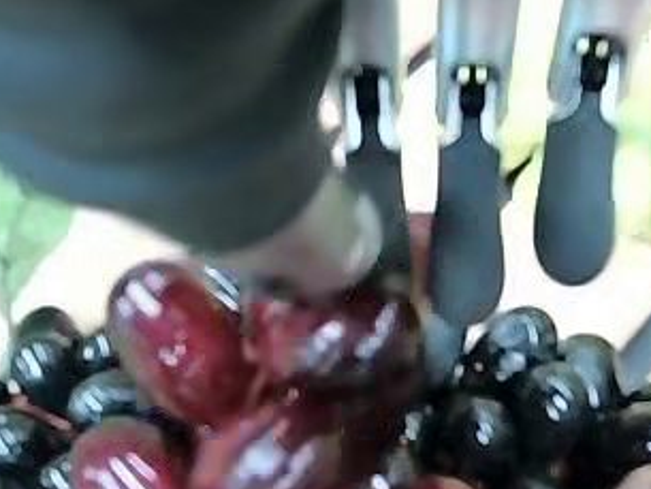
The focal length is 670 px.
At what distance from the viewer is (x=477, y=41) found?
12.4cm

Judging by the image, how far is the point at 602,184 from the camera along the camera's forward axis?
122 millimetres

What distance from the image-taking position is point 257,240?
88 mm

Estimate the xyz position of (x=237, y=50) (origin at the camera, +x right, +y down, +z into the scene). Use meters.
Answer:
(-0.008, -0.018, 0.063)

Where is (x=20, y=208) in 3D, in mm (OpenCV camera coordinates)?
(-91, -11, 213)

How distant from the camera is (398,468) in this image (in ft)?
0.392

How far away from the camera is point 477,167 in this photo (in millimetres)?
126

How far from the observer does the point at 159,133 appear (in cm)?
6.7

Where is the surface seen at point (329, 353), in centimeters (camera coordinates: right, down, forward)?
(0.1, 1.8, 11.2)

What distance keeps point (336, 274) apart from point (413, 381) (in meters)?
0.027

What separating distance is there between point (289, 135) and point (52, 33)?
28 mm

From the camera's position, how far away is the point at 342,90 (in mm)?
123

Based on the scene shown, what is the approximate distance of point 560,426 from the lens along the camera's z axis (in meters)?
0.145

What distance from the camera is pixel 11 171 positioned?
0.075 m

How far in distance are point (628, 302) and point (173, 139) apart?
19.7 cm
